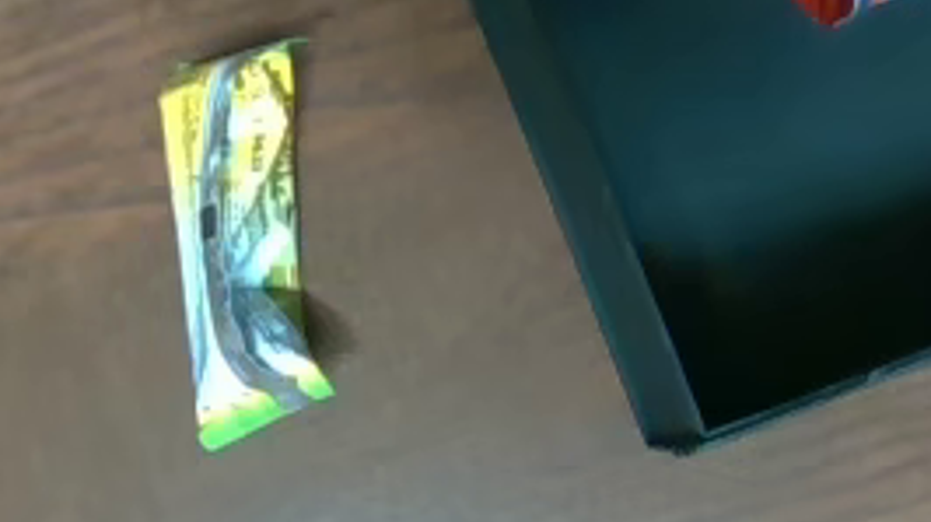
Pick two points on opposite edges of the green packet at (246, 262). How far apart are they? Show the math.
Physical span ~ 11.4 cm
Edge pixels: (224, 56), (265, 425)
Span in pixels = sqrt((265 - 224)**2 + (425 - 56)**2) = 371 px
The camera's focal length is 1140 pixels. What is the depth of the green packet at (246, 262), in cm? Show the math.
Depth = focal length * physical span / span in pixels = 1140 * 11.4 / 371 = 35.0 cm
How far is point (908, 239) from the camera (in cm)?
33.7
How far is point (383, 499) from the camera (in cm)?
36.6
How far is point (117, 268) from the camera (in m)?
0.382
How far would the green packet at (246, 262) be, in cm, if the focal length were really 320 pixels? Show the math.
Depth = focal length * physical span / span in pixels = 320 * 11.4 / 371 = 9.8 cm
